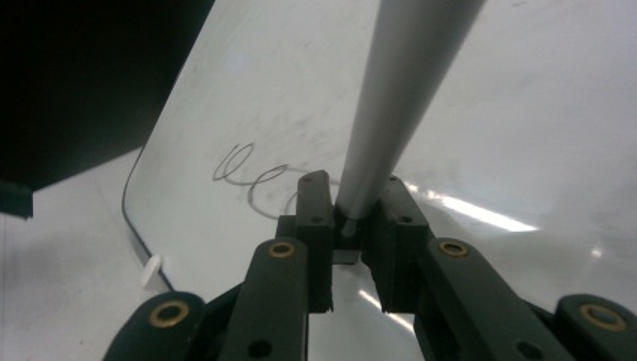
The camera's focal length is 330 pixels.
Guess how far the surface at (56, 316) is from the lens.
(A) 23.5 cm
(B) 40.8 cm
A
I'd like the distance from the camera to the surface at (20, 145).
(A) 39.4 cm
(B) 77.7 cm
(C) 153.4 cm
A
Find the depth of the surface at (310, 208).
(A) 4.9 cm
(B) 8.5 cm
B
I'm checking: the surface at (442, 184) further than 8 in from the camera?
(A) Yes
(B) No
B
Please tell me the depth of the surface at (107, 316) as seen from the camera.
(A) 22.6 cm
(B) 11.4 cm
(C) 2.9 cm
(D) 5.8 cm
A
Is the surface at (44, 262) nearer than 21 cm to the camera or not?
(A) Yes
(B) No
B
